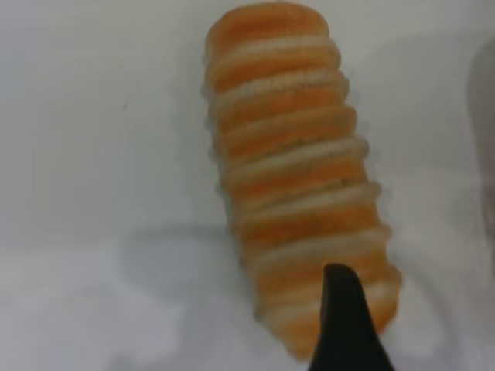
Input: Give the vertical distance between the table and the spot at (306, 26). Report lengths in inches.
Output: 1.2 inches
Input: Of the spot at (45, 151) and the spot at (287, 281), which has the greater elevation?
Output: the spot at (287, 281)
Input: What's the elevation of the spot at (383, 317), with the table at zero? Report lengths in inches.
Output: 1.5 inches
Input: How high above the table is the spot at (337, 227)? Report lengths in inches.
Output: 1.6 inches
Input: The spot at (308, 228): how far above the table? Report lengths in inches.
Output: 1.6 inches
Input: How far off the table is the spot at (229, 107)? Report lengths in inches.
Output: 1.2 inches
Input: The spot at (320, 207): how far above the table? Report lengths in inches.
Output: 1.6 inches
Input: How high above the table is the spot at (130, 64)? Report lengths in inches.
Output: 0.0 inches
